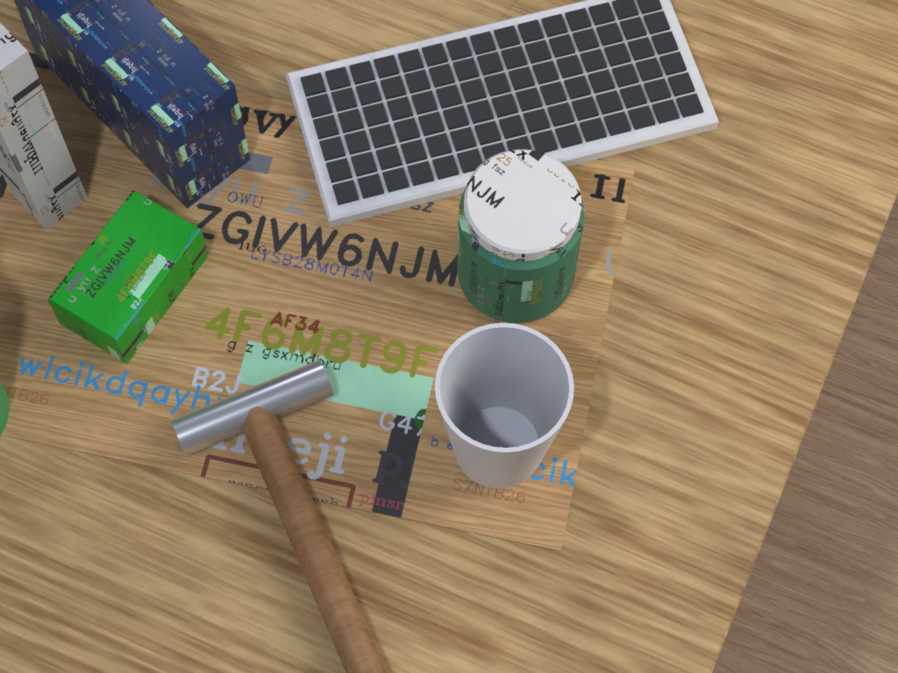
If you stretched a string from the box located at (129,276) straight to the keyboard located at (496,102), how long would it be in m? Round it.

0.30

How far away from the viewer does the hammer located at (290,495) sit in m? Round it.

1.15

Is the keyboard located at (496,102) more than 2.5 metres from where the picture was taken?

nope

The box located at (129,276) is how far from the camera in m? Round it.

1.19

